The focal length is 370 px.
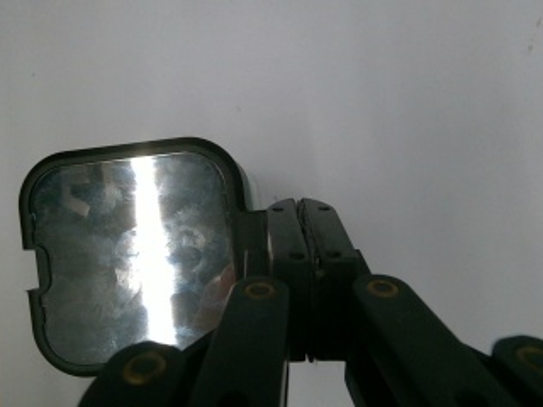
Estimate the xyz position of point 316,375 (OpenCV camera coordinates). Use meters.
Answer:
(0.025, 0.095, 0.204)

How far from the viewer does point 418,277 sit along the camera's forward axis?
20.1 centimetres

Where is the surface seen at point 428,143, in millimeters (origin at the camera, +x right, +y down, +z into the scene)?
(84, -32, 199)

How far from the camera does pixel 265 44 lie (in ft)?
0.66

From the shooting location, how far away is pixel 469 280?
19.9 cm

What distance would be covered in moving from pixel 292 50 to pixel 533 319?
0.640 feet

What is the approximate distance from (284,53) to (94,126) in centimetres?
11.4

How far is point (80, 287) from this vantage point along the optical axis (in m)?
0.12

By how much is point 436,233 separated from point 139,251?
15.5 cm

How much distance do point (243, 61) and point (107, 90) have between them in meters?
0.08

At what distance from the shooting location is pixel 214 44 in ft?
0.67

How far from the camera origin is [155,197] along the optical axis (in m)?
0.12

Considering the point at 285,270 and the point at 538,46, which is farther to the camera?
the point at 538,46

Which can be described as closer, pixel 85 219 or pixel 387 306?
pixel 387 306

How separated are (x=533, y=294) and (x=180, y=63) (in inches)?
9.02

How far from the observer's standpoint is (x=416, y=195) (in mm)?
200

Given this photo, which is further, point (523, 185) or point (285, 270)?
point (523, 185)

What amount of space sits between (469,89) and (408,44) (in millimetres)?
40

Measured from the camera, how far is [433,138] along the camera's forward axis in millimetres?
199

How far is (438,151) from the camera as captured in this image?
0.20 m

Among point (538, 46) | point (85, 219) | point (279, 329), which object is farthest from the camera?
point (538, 46)

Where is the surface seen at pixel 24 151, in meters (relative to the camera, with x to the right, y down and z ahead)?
(-0.141, -0.030, 0.208)

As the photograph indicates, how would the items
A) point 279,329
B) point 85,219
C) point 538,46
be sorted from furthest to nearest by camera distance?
point 538,46, point 85,219, point 279,329
